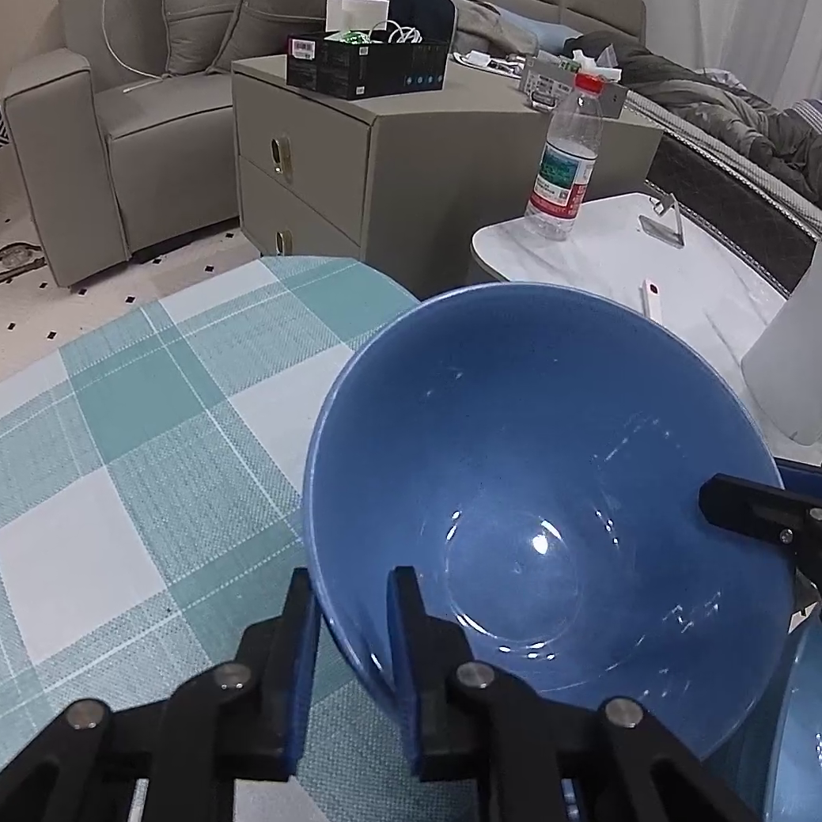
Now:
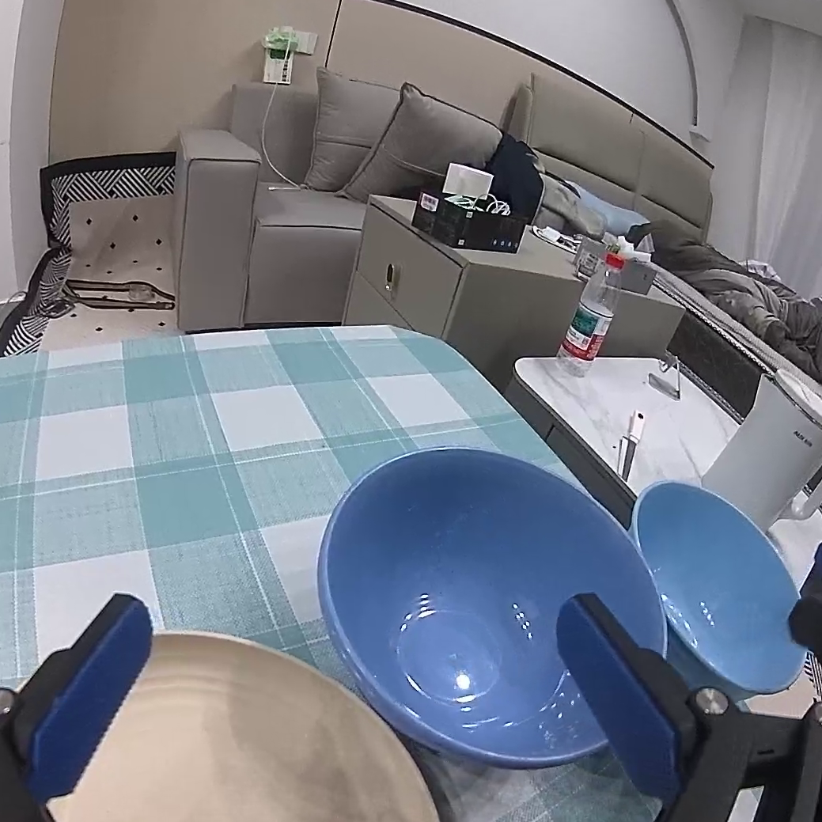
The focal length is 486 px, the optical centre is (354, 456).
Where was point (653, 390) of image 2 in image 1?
[651, 239]
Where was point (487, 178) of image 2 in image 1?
[381, 4]
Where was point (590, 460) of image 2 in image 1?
hidden
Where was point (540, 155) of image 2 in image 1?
out of view
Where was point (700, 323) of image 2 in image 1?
[673, 141]
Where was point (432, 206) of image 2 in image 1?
[308, 52]
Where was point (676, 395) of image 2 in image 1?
[678, 242]
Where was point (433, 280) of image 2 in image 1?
[334, 148]
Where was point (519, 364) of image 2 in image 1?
[477, 240]
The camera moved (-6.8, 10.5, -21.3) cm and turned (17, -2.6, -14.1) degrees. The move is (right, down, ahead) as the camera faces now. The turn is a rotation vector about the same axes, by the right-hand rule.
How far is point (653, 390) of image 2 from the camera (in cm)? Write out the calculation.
In image 1: (651, 239)
Lens distortion: too large to triangulate
Depth: about 84.9 cm
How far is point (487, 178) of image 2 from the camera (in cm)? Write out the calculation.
In image 1: (381, 4)
Lens distortion: too large to triangulate
Depth: about 92.0 cm
